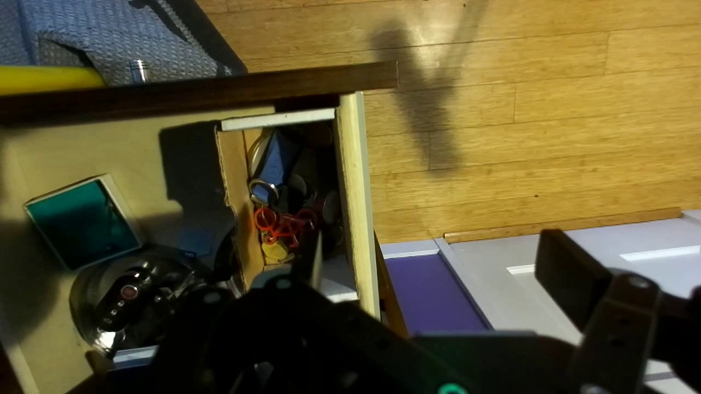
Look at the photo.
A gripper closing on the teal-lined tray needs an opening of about 7 cm.
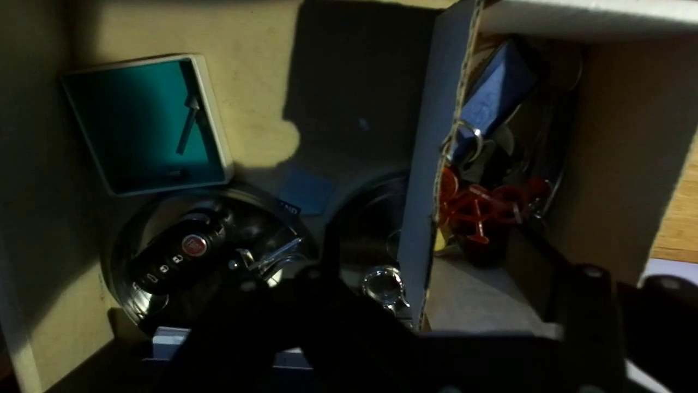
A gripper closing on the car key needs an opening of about 3 cm.
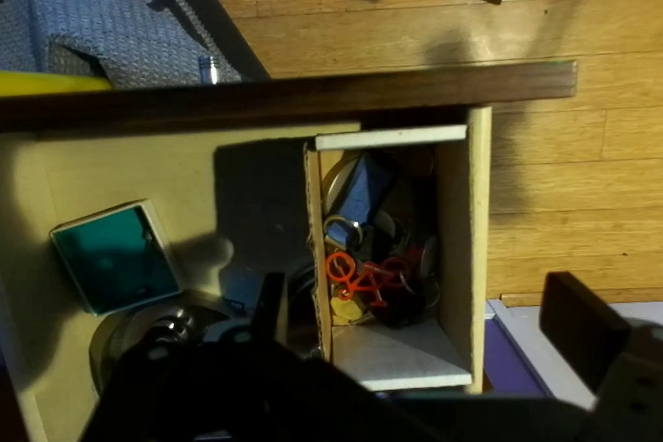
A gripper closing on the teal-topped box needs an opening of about 7 cm.
